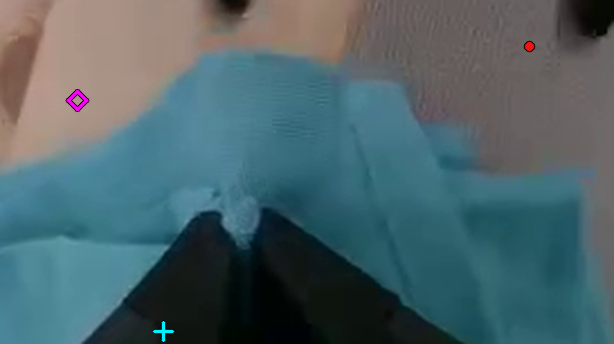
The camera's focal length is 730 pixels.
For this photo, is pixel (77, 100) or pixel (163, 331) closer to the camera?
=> pixel (163, 331)
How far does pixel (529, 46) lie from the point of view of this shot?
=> approximately 0.190 meters
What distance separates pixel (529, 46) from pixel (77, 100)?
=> approximately 0.117 meters
